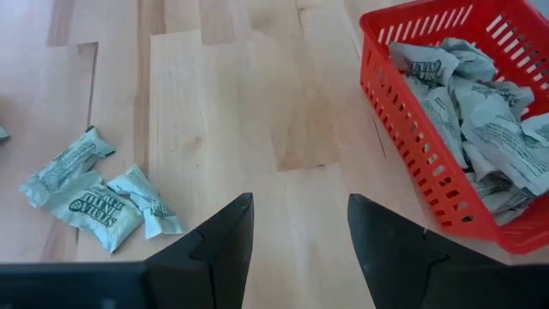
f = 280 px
the spot at column 299, row 200–the basket at pixel column 446, row 129 distance:
9.9 cm
est. distance the spot at column 168, row 53 to the spot at column 512, row 41:
25.6 cm
the basket at pixel column 446, row 129 distance from lens:
16.4 cm
